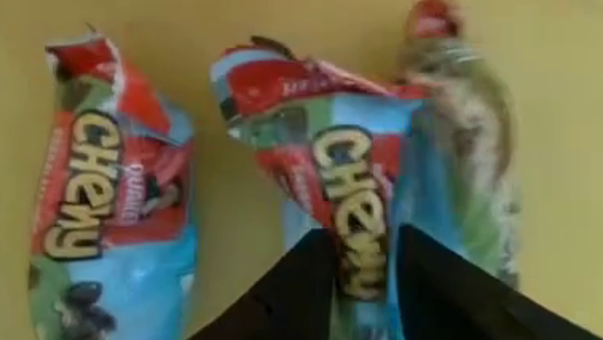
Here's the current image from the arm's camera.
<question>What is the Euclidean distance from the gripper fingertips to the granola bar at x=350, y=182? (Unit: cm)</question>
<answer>1.7</answer>
